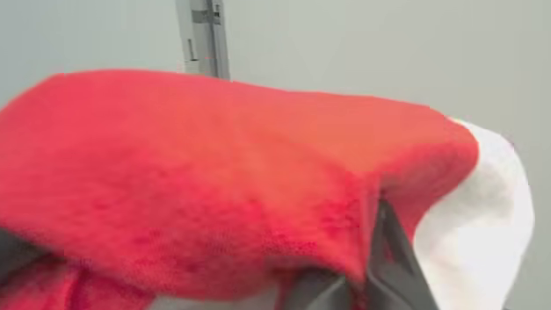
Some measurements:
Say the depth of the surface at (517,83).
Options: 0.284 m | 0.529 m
0.529 m
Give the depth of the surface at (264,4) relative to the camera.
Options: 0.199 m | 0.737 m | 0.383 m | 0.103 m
0.737 m
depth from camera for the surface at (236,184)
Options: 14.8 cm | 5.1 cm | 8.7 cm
8.7 cm
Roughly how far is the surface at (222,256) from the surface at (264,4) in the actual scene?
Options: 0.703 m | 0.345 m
0.703 m
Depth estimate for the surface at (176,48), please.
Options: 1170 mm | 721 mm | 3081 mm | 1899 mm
721 mm
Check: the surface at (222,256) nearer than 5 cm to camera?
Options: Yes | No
No
